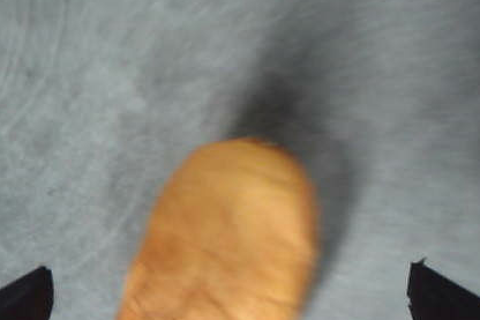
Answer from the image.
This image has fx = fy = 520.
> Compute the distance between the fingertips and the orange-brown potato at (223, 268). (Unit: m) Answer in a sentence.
Distance from the claw tips to the orange-brown potato at (223, 268) is estimated at 0.015 m.
